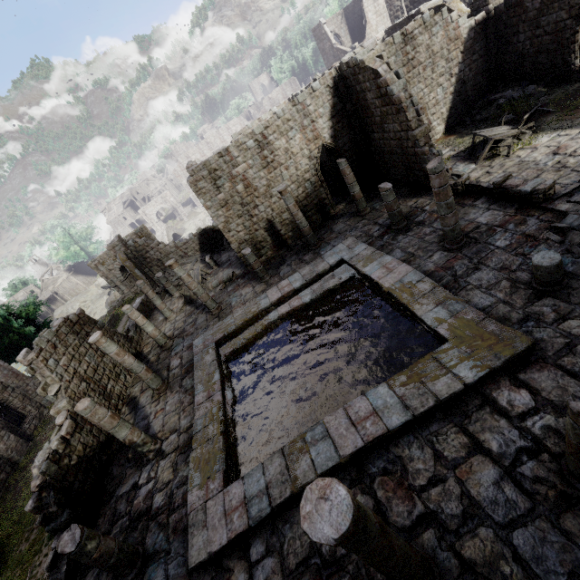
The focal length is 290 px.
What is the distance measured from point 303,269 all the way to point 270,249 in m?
5.09

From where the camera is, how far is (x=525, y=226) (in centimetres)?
984

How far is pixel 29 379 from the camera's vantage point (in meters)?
24.0

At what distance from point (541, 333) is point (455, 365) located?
2226 millimetres

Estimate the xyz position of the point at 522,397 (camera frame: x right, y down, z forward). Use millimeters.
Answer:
(5076, 2345, 6332)

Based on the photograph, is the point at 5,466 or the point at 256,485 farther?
the point at 5,466

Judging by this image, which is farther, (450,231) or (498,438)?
(450,231)

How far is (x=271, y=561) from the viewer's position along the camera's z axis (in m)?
6.49

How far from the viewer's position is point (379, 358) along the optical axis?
9266 millimetres

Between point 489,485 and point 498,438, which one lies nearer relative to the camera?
point 489,485

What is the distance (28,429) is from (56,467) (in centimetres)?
1729

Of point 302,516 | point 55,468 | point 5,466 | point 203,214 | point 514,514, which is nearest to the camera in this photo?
point 302,516

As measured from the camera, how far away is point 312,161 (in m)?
17.7

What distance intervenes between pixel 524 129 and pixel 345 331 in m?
13.3

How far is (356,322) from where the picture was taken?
11.0 meters

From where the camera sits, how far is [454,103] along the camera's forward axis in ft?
61.2

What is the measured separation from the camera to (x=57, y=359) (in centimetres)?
1294

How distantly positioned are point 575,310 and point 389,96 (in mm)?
11602

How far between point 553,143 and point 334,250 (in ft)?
34.0

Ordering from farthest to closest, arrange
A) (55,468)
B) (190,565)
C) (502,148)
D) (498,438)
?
(502,148)
(55,468)
(190,565)
(498,438)

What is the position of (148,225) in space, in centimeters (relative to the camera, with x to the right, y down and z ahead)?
(-3579, -1635, 7319)

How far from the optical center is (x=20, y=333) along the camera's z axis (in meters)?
27.8

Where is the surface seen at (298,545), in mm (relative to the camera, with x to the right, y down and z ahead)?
(191, 5653, 6426)
